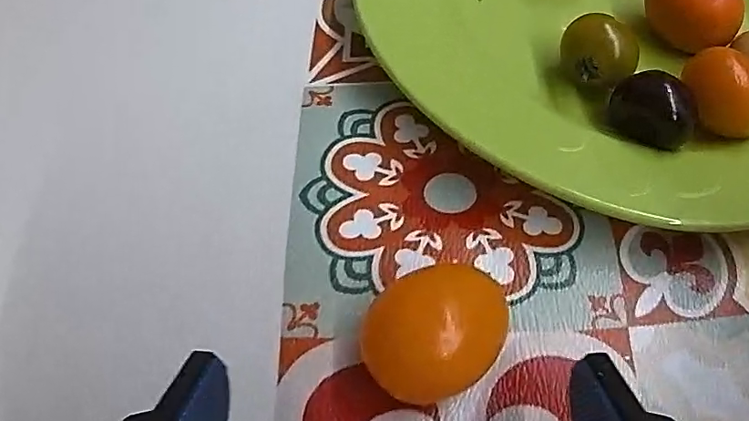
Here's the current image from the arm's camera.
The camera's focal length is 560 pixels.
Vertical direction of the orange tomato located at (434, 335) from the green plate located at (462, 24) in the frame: down
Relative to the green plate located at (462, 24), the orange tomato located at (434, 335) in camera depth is closer.
